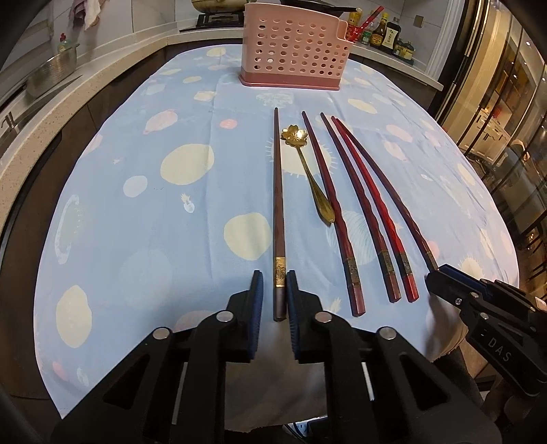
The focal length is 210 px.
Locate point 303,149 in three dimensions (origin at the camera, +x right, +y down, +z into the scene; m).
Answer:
(0.029, -0.073, 0.203)

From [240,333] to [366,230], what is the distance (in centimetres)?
12.8

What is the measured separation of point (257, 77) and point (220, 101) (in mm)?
91

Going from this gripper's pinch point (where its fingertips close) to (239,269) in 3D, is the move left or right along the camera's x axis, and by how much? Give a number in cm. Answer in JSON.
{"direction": "left", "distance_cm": 2.2}

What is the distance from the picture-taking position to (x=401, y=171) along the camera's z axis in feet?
0.693

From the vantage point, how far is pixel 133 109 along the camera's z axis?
0.229m

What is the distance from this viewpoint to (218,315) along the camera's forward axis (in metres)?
0.077

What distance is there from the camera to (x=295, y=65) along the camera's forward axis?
27.1cm

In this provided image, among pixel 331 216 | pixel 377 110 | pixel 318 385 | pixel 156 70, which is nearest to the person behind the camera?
pixel 318 385

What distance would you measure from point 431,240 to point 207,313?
7.94 inches

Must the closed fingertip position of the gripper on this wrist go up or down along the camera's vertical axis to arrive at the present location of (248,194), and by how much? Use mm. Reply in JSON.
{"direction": "up", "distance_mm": 56}

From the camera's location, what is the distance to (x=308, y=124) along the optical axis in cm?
23.1

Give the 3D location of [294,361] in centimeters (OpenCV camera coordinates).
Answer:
(1.2, 8.0, 10.1)

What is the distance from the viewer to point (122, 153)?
6.90 inches

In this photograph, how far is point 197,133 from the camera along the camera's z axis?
20.0 centimetres

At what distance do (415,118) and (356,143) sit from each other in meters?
0.270

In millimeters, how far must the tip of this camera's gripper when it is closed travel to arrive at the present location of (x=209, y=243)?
48

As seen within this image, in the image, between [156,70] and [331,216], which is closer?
[331,216]

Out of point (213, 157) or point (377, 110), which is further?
point (377, 110)

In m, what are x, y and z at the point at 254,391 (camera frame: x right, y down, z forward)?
(-0.011, 0.095, 0.089)

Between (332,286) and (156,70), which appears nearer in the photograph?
(332,286)

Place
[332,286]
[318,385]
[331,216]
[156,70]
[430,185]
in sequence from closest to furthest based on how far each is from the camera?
1. [318,385]
2. [332,286]
3. [331,216]
4. [430,185]
5. [156,70]

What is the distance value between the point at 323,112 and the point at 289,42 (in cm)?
13.2

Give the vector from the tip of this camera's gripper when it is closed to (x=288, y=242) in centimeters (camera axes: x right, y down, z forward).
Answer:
(1.0, -2.1, 1.3)

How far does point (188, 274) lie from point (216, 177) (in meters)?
0.084

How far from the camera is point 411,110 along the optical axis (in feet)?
1.199

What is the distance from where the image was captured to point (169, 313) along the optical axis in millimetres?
107
